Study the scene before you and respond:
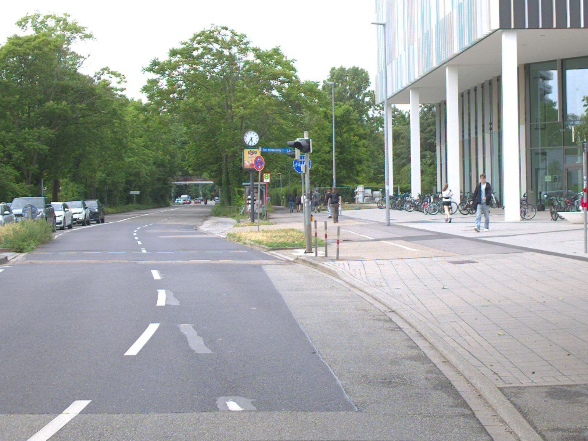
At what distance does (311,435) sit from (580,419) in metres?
1.84

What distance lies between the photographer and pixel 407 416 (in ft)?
28.3

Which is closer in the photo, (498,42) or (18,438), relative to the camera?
(18,438)

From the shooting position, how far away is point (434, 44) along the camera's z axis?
71966mm

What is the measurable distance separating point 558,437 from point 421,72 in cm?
7120

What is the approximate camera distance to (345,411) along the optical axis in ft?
29.4

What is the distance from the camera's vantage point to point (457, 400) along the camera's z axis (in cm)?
946

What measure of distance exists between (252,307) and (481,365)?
22.3 feet

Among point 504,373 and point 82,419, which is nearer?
point 82,419

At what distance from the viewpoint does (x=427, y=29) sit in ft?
246

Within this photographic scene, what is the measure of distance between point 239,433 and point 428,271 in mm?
15957

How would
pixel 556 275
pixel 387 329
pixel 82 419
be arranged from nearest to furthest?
pixel 82 419 < pixel 387 329 < pixel 556 275

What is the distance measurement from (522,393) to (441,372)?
143 cm

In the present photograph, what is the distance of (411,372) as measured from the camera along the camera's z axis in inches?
428

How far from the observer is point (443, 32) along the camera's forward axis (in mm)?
68617

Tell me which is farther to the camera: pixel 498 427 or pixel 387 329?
pixel 387 329

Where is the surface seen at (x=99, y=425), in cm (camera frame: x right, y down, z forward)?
(-128, 135, 834)

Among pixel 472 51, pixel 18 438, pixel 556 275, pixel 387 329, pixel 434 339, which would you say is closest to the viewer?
pixel 18 438

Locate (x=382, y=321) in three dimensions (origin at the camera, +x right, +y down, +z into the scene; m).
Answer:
(1.07, 1.21, 15.23)

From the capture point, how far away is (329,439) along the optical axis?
7.87m

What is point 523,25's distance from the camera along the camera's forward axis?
5280 cm

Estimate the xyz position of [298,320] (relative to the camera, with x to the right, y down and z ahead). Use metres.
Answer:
(0.06, 1.22, 15.45)

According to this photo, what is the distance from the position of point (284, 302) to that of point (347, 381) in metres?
8.04
